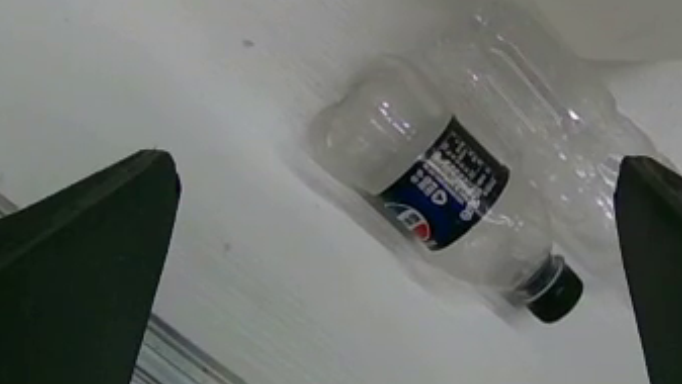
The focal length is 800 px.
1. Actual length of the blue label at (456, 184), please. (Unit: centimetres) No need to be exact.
5 cm
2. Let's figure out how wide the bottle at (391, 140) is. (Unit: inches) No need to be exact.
2 in
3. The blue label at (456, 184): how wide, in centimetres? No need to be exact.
4 cm
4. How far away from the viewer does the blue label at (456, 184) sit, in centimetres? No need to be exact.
37 cm
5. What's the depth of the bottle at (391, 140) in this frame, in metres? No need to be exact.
0.37 m
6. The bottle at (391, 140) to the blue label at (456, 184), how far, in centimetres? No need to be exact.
4 cm
